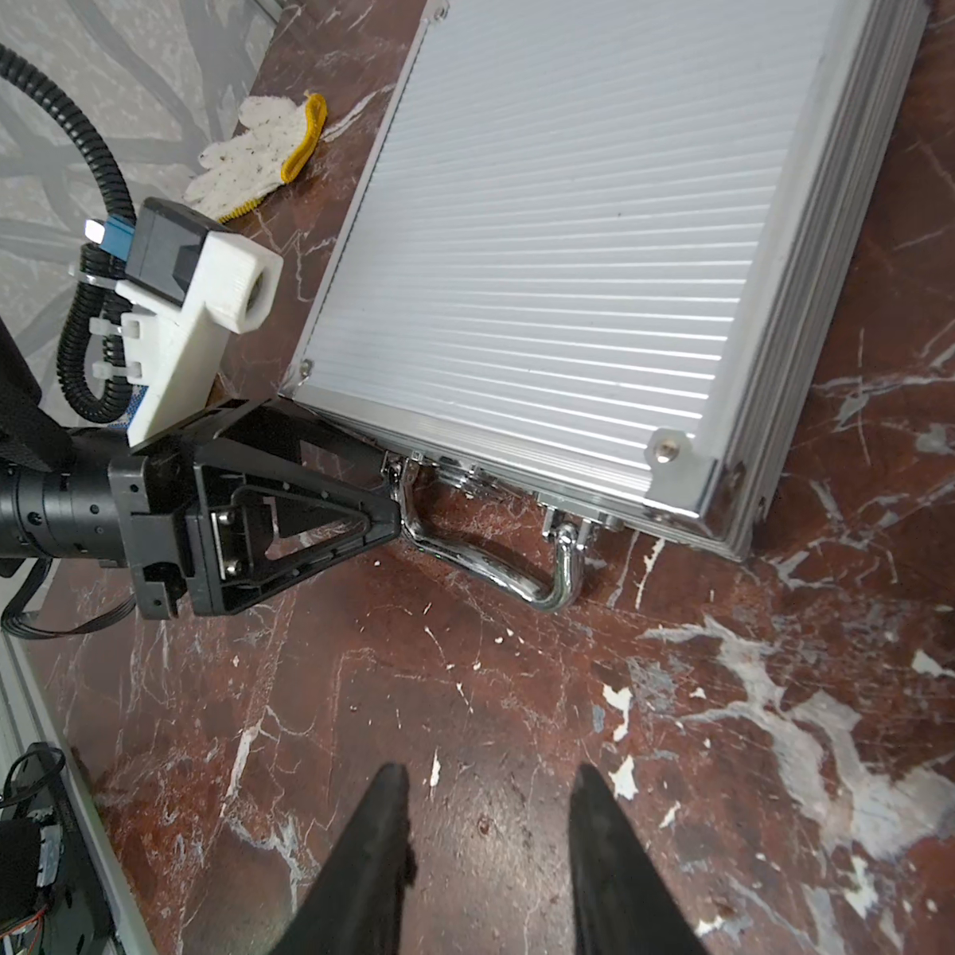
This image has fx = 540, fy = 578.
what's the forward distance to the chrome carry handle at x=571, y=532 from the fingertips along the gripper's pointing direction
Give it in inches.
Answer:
4.0 inches in the pointing direction.
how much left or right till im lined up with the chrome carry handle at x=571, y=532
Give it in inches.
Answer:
It's 1.2 inches right.
